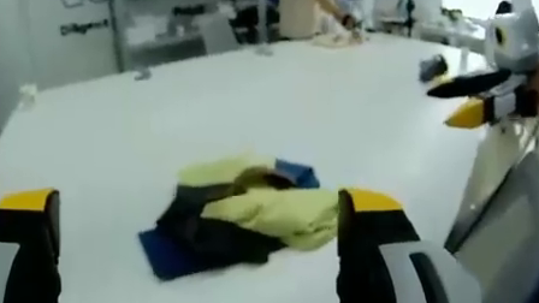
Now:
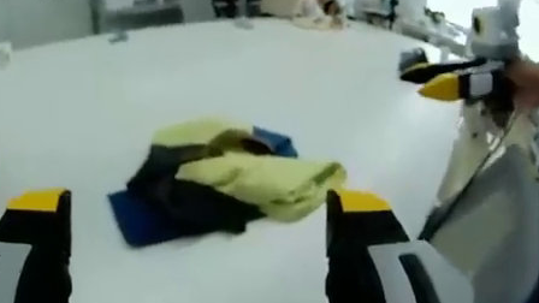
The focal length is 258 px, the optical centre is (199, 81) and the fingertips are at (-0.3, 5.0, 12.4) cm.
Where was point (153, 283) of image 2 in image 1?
out of view
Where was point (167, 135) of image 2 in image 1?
[193, 175]
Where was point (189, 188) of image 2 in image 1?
[214, 225]
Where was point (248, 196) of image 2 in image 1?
[270, 230]
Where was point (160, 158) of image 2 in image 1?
[186, 197]
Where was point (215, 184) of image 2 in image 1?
[239, 221]
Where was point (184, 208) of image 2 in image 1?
[210, 243]
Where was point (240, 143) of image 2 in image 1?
[262, 179]
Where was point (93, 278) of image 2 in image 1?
out of view
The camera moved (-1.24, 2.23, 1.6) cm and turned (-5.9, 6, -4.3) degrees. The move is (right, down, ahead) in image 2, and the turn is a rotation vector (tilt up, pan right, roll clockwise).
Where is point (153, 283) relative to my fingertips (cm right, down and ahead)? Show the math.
Same point in image 1: out of view, so can't triangulate
Depth by eye ~ 19.2 cm
Right of the camera ~ -4.5 cm
Down from the camera ~ 19.8 cm
From the fingertips = (right, down, depth) - fingertips = (-4.5, 19.8, 19.2) - (-0.3, 5.0, 12.4) = (-4.2, 14.8, 6.8) cm
Between the fingers? no
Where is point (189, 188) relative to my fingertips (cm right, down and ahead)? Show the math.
Same point in image 1: (214, 225)
Lens distortion: too large to triangulate
Depth by eye ~ 26.6 cm
Right of the camera ~ -1.1 cm
Down from the camera ~ 11.7 cm
From the fingertips = (right, down, depth) - fingertips = (-1.1, 11.7, 26.6) - (-0.3, 5.0, 12.4) = (-0.8, 6.7, 14.2) cm
Between the fingers? no
